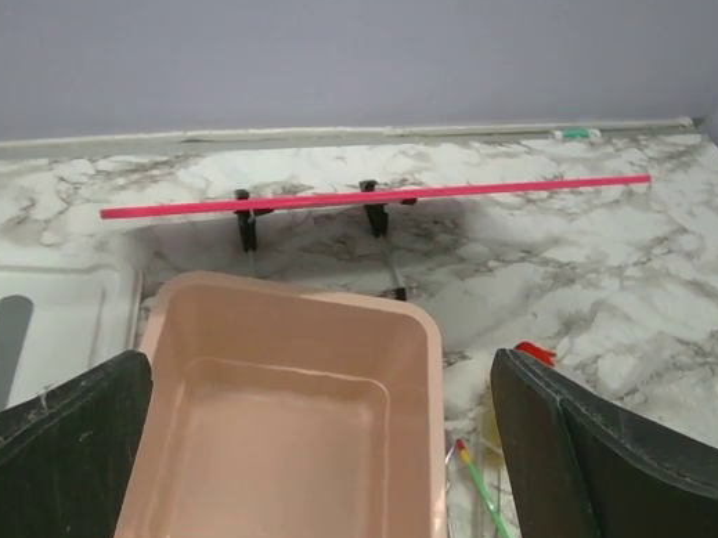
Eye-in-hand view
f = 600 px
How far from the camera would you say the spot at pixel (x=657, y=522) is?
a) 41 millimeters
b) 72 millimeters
b
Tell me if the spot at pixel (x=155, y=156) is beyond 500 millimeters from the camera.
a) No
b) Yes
b
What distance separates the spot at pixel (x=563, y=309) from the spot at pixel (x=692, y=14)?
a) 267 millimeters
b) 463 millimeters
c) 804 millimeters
b
